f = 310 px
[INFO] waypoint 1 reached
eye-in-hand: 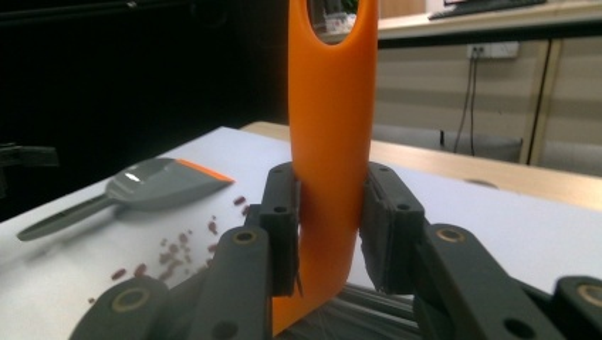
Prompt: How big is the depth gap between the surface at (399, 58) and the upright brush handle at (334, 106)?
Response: 1347 millimeters.

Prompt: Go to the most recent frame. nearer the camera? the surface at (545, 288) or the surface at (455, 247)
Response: The surface at (455, 247) is closest.

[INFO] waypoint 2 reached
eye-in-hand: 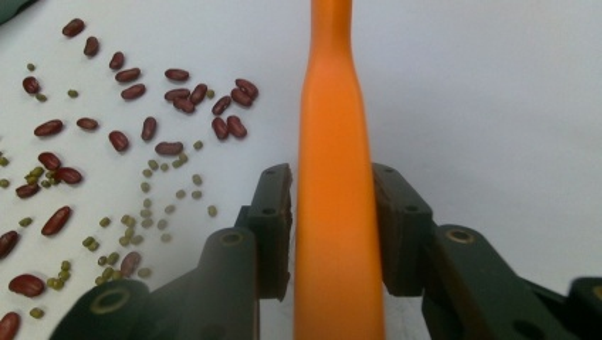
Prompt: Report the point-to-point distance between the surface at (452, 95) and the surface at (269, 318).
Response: Best guess: 158 millimeters.

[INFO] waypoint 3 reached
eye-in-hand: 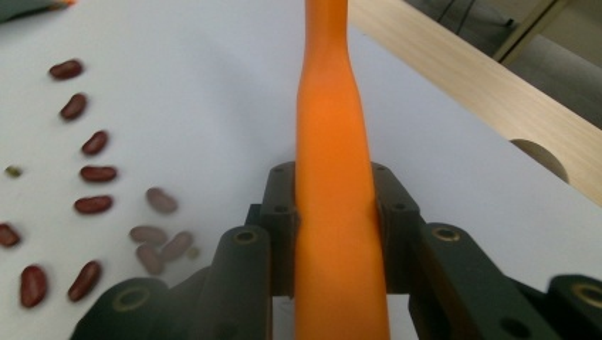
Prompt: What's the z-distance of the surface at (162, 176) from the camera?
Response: Its depth is about 151 millimeters.

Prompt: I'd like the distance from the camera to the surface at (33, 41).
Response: 182 millimeters or so.

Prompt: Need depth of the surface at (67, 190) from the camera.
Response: It's about 141 millimeters away.

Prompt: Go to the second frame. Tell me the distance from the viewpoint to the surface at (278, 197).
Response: Depth: 84 millimeters.

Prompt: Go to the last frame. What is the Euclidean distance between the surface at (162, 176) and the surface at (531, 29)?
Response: The distance is about 1307 millimeters.

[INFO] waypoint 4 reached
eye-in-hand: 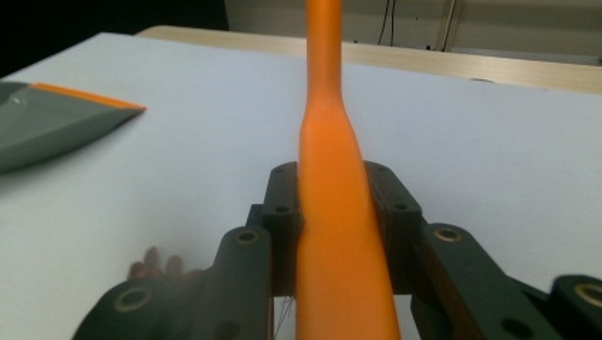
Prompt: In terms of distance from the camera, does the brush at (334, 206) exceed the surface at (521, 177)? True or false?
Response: False

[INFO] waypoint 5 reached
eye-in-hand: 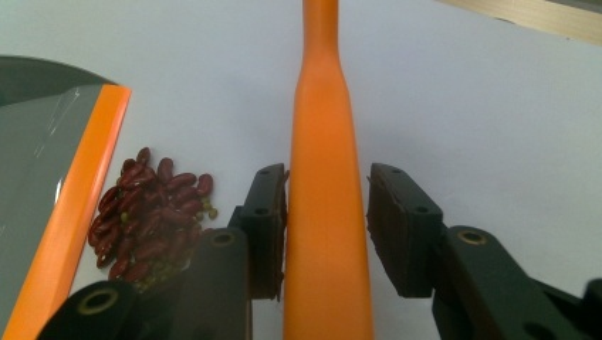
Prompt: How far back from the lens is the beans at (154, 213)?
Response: It's 154 millimeters away.

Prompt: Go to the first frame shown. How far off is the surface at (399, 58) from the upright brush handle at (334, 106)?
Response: 1508 millimeters

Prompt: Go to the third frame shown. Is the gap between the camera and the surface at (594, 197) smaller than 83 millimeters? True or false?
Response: False

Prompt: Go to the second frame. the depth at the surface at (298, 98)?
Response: Maybe 187 millimeters.

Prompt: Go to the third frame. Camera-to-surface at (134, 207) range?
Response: I'd estimate 142 millimeters.

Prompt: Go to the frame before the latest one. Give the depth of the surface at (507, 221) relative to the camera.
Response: 172 millimeters or so.

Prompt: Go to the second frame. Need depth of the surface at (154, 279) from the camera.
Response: Depth: 145 millimeters.

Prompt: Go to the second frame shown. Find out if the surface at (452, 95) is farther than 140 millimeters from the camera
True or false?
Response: True

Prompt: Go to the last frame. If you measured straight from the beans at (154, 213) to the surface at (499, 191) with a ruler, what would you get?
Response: Around 185 millimeters, point to point.

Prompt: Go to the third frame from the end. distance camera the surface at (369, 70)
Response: I'd say 209 millimeters.

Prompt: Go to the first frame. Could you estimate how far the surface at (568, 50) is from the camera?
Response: Estimated at 1051 millimeters.

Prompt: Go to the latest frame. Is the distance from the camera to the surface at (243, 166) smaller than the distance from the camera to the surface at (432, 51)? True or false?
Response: True

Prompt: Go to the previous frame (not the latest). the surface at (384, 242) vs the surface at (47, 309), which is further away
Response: The surface at (47, 309) is further.

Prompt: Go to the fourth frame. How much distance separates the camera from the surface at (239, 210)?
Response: 196 millimeters or so.

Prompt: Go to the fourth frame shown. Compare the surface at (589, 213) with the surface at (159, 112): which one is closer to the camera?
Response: The surface at (589, 213), I think.

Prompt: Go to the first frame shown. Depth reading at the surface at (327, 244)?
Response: 96 millimeters, roughly.

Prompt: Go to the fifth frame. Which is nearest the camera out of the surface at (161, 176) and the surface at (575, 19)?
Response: The surface at (161, 176), it seems.

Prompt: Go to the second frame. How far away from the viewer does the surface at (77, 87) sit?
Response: Depth: 203 millimeters.

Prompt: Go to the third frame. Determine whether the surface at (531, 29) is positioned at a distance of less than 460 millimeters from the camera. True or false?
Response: False

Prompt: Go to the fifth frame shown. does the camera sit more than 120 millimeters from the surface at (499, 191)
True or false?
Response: True

